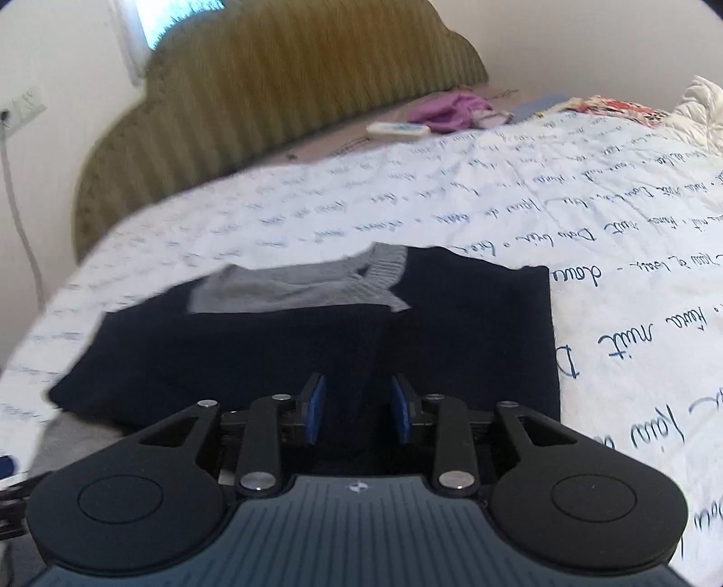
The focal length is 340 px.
Between the point at (491, 175) and the point at (575, 61), the one closer to the camera is the point at (491, 175).
Between the point at (255, 213) and the point at (161, 155), the one closer to the camera is the point at (255, 213).
Between the point at (557, 184) and the point at (545, 450), the one closer to the camera is the point at (545, 450).
The z-distance from the camera to the point at (391, 228) is 334 millimetres.
Measured in 3D, the distance from the point at (545, 450) to the point at (557, 184) is 380 millimetres.
distance from the point at (161, 155) to the point at (575, 61) is roughly 1877 millimetres
